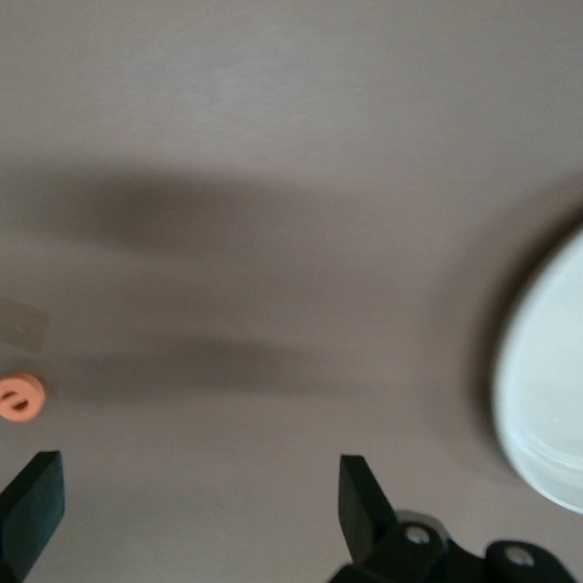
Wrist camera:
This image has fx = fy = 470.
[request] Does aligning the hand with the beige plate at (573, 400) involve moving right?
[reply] yes
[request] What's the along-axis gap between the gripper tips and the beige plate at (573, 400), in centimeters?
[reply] about 9.8 centimetres
